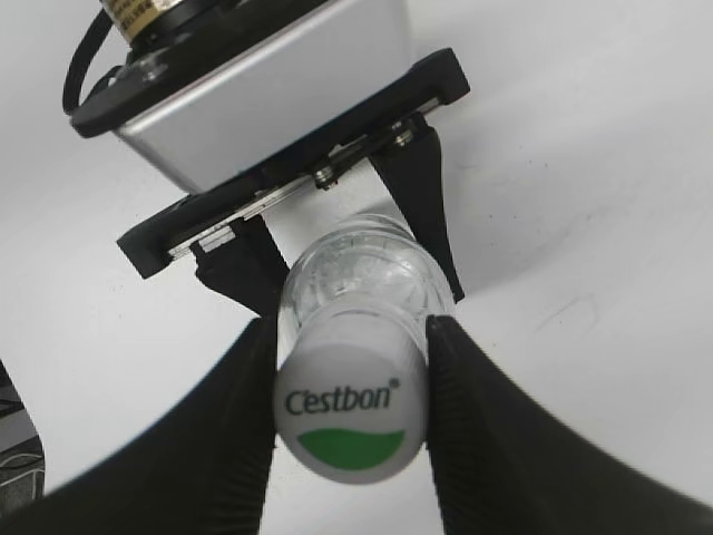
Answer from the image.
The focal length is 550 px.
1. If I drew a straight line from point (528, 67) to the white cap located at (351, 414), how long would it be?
8.7 inches
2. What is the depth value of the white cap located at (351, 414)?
4.0 inches
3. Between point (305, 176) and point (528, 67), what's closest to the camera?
Point (305, 176)
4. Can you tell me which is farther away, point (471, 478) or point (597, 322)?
Point (597, 322)
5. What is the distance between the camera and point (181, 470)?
2.7 inches
